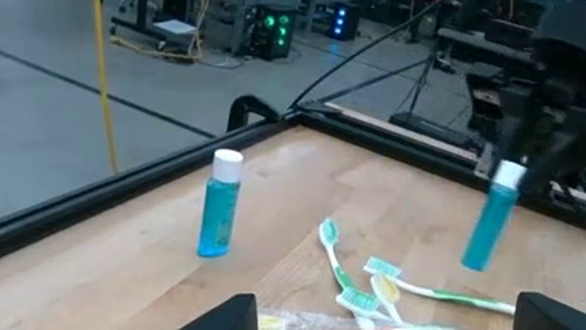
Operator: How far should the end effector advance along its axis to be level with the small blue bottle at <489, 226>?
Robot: 30.1 cm
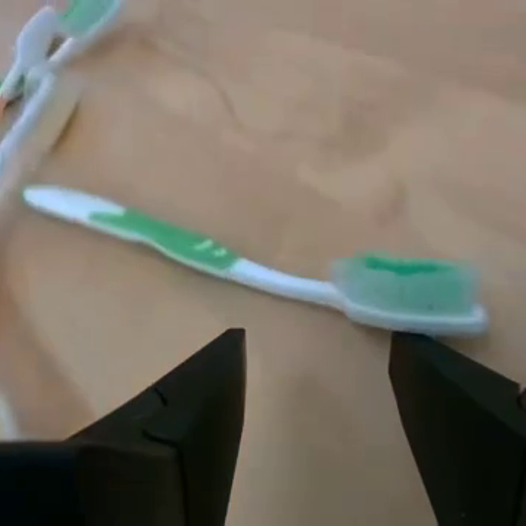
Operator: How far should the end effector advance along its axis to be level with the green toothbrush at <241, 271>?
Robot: 3.2 cm
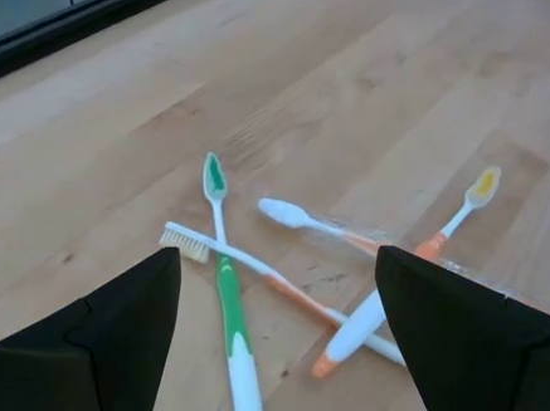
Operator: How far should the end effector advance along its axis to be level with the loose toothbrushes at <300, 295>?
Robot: 10.1 cm
